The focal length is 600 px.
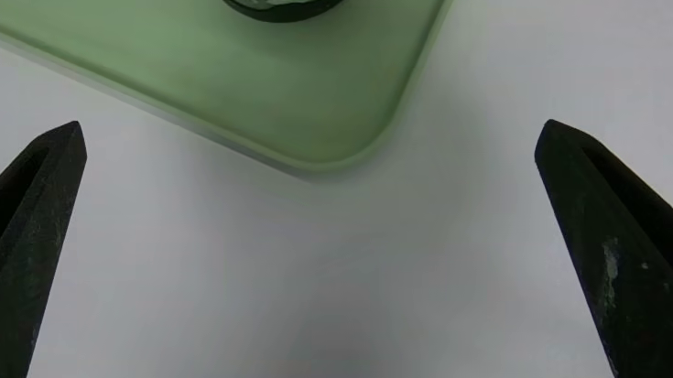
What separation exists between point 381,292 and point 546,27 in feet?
0.404

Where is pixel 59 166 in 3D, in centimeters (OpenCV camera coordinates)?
(-4.9, -0.4, 9.9)

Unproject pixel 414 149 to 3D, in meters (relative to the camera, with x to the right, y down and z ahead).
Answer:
(0.030, -0.016, 0.245)

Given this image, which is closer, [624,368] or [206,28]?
[624,368]

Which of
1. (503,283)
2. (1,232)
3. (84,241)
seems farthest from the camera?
(84,241)

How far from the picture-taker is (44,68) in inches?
10.66

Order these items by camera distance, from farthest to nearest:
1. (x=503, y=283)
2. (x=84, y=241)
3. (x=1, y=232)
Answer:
(x=84, y=241) > (x=503, y=283) > (x=1, y=232)

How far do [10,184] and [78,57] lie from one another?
7.88 inches

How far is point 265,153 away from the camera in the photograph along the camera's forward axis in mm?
249

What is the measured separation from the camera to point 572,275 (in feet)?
0.762

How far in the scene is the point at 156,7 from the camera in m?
0.265

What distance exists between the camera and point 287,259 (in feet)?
0.806

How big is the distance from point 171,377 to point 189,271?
0.045m

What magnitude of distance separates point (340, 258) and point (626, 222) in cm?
15.7

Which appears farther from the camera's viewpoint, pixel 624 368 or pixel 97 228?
pixel 97 228

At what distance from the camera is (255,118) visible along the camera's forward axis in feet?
0.832

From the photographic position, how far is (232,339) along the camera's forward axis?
0.802 feet

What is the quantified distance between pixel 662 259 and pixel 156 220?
208mm

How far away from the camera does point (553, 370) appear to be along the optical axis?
0.753 ft

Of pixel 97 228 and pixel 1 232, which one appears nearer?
pixel 1 232

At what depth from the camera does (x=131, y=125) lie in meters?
0.261

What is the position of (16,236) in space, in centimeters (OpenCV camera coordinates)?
(-4.7, 0.7, 8.2)
